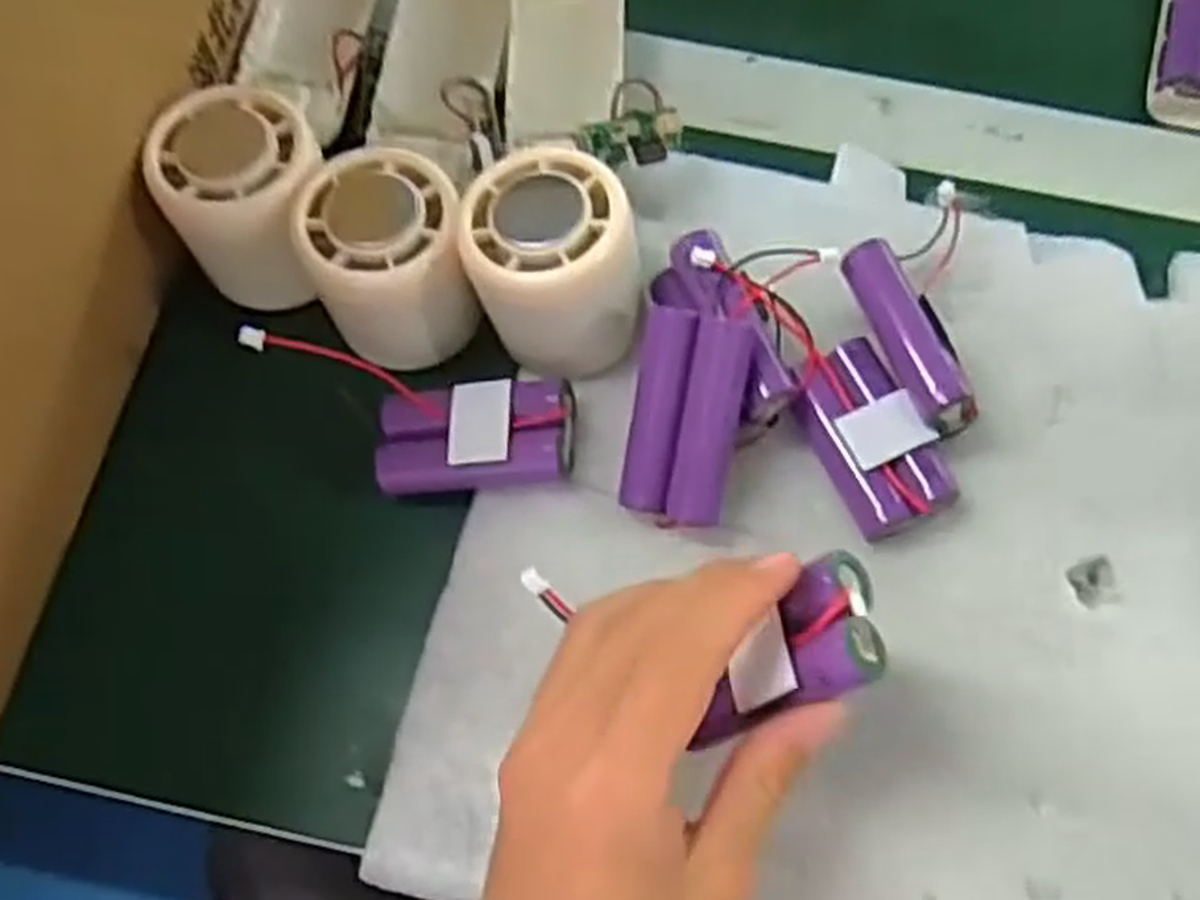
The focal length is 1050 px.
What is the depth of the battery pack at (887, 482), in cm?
35.8
